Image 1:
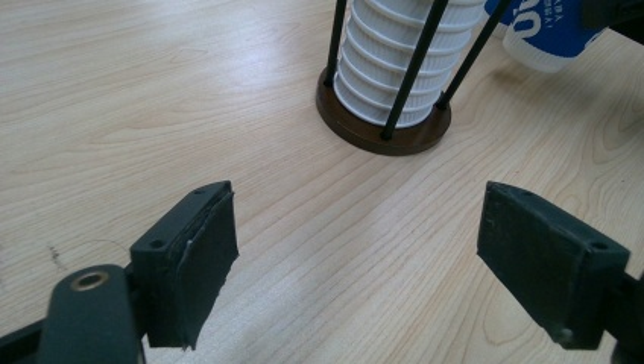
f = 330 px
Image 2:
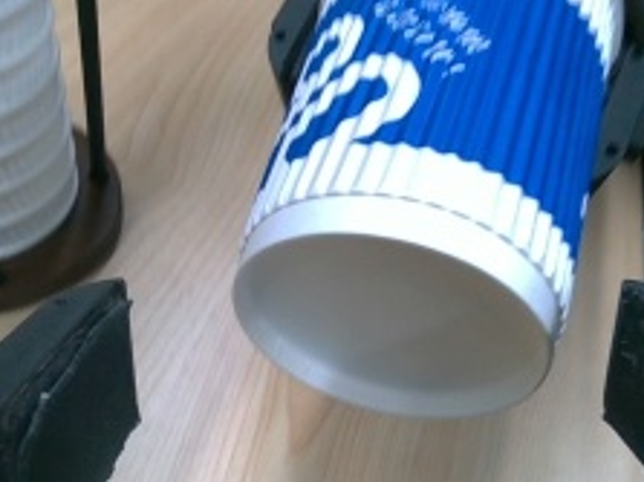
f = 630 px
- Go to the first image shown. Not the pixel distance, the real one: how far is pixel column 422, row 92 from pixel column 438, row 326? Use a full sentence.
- The actual distance between pixel column 422, row 92 and pixel column 438, row 326 is close to 14.1 cm.
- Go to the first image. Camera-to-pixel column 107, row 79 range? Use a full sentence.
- From where the picture was taken, pixel column 107, row 79 is about 23.5 cm away.
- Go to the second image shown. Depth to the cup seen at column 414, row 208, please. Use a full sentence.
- Relative to the camera, the cup seen at column 414, row 208 sits at a depth of 10.0 cm.
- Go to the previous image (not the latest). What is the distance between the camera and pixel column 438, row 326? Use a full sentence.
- The camera sees pixel column 438, row 326 at a depth of 17.0 cm.
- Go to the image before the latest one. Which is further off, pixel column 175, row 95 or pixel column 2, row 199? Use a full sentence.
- Seen from the camera, of pixel column 175, row 95 and pixel column 2, row 199 the further one is pixel column 175, row 95.
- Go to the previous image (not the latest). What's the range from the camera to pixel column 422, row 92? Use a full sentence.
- Pixel column 422, row 92 appears at a camera distance of 21.4 cm.
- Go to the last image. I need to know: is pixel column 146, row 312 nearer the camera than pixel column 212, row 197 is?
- Yes.
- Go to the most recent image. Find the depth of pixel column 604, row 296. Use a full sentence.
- Measured from the camera, pixel column 604, row 296 is 29.4 cm away.
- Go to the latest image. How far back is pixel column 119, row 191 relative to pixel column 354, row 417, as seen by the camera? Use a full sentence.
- Measured from the camera, pixel column 119, row 191 sits behind pixel column 354, row 417 by 3.7 cm.
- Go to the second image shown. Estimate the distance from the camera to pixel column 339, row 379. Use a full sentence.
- Pixel column 339, row 379 lies at roughly 13.0 cm from the camera.
